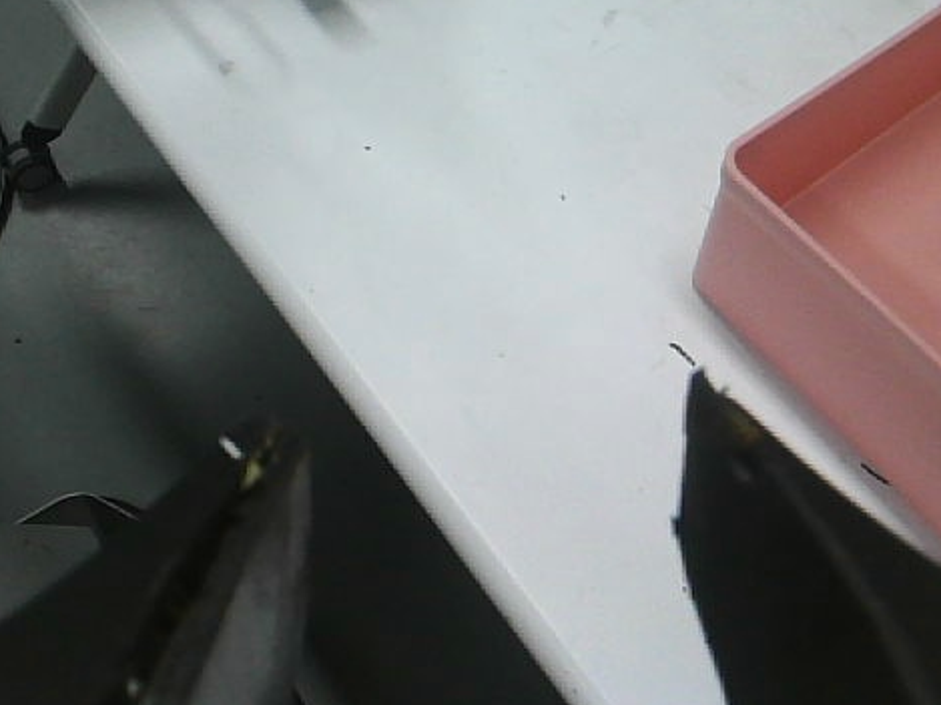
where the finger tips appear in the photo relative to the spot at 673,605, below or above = above
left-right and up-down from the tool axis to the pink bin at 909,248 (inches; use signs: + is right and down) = (+8.5, +4.8)
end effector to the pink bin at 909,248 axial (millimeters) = 365
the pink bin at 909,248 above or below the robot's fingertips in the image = above
